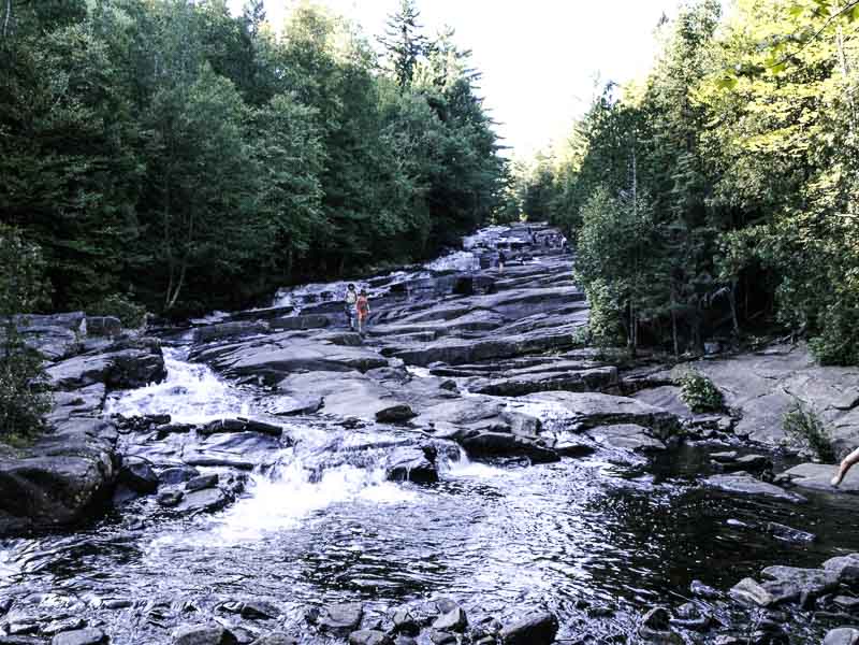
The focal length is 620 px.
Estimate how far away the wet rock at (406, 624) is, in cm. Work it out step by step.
Opposite edges: (392, 626), (421, 626)
Physical span ≈ 29.1 cm
Apparent span = 421 - 392 = 29 px
Depth = focal length × physical span / apparent span = 620 × 29.1 / 29 = 622.1 cm
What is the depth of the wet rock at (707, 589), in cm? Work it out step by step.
Opposite edges: (689, 584), (720, 598)
Physical span ≈ 39.0 cm
Apparent span = √((720 - 689)² + (598 - 584)²) = 34 px
Depth = focal length × physical span / apparent span = 620 × 39.0 / 34 = 711.2 cm
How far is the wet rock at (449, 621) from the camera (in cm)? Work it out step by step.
Opposite edges: (431, 623), (468, 623)
Physical span ≈ 36.6 cm
Apparent span = 468 - 431 = 37 px
Depth = focal length × physical span / apparent span = 620 × 36.6 / 37 = 613.3 cm
